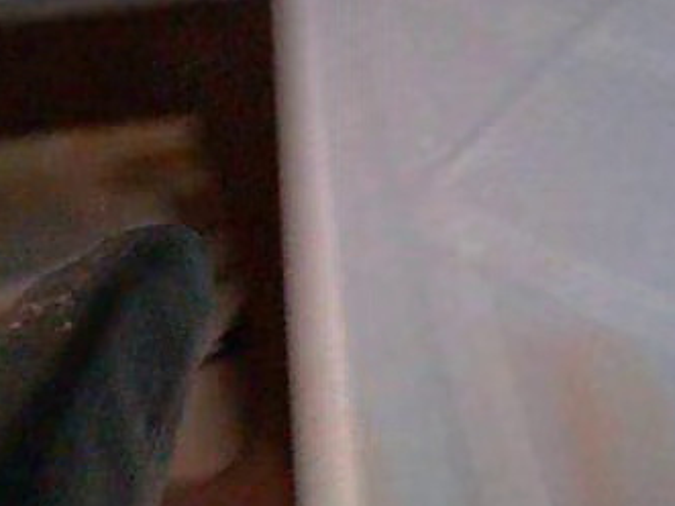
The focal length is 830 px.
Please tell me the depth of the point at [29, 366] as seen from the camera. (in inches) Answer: Approx. 2.8 in.
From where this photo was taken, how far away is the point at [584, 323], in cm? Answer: Approx. 17.9 cm.
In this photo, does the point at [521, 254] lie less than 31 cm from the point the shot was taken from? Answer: Yes.
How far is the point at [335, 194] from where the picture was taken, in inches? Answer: Approx. 9.0 in.
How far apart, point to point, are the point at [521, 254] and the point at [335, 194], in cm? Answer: Approx. 5.7 cm.
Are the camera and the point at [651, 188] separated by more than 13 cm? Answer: Yes.
